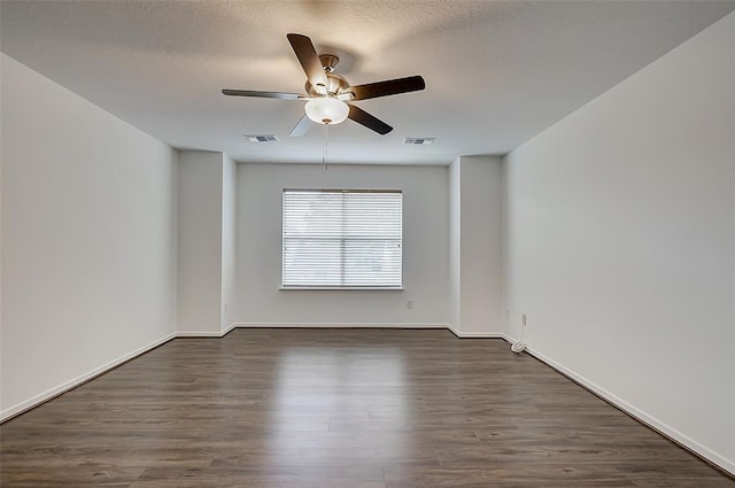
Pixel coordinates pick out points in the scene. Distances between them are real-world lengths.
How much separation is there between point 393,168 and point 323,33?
360cm

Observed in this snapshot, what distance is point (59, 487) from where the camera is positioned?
1.89 m

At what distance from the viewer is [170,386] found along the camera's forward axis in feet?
10.8

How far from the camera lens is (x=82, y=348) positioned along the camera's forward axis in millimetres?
3297

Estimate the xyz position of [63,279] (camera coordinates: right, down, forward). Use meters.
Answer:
(-2.35, 0.28, 3.08)

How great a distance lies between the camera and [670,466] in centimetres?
208

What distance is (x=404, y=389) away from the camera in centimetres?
320

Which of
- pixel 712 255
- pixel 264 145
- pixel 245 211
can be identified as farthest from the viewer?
pixel 245 211

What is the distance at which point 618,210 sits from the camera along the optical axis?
9.61ft

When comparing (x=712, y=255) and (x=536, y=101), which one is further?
(x=536, y=101)

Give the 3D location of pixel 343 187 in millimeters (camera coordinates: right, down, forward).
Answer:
(-342, -818, 5770)

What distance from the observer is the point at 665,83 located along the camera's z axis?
8.13 feet

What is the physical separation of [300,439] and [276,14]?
2384mm

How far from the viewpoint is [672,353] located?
240cm

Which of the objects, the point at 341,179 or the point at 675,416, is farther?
the point at 341,179

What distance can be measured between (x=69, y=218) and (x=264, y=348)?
230cm

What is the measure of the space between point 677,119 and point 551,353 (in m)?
2.35

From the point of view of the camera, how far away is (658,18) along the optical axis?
81.7 inches

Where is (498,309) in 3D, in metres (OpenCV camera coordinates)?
(1.72, 0.86, 5.20)

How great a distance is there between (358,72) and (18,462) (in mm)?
3008

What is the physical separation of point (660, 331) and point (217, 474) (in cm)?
271

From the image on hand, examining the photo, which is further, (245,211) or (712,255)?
(245,211)

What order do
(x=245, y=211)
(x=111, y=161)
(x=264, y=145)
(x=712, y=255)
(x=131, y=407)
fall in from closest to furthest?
(x=712, y=255)
(x=131, y=407)
(x=111, y=161)
(x=264, y=145)
(x=245, y=211)
